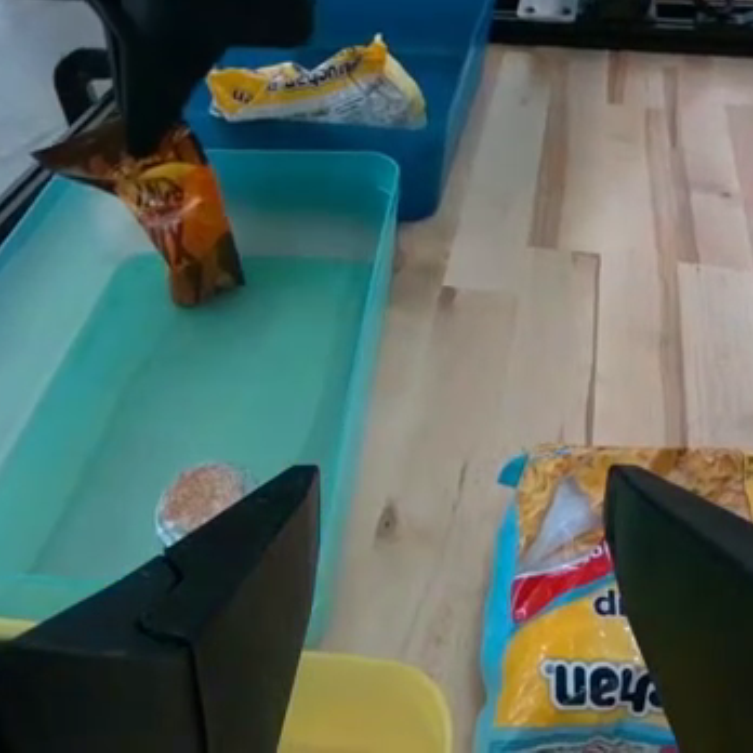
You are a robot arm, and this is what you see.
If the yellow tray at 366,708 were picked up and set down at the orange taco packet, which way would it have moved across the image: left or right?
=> left
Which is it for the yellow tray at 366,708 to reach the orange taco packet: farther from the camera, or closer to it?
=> farther
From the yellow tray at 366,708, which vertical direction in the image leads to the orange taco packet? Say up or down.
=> up
